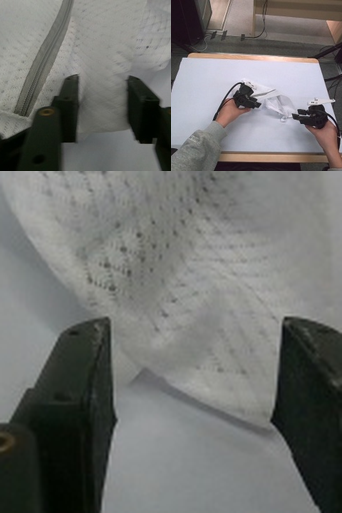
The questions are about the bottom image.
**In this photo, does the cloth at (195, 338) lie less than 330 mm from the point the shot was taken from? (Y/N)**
Y.

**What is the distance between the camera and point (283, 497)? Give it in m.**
Approx. 0.142 m.

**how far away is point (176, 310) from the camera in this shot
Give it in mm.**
Approx. 156 mm.

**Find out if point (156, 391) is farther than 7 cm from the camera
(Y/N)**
Y.

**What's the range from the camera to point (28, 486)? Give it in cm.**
Approx. 6.0 cm.

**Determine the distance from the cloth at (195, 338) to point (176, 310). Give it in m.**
Approx. 0.012 m.

